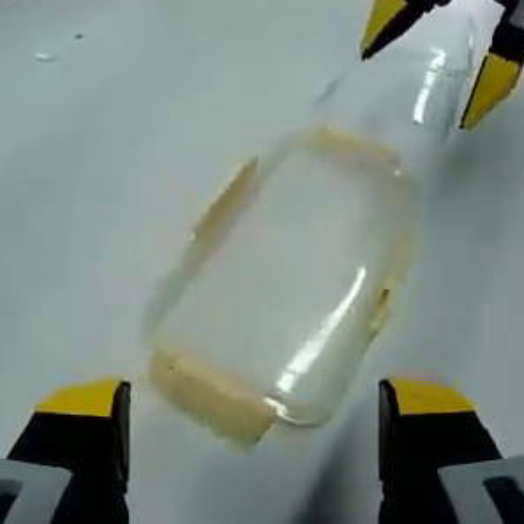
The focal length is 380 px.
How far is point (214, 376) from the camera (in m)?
0.170
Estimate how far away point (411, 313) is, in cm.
19.0
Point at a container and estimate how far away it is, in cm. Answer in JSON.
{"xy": [269, 311], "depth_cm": 19.2}
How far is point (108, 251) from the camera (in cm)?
21.4
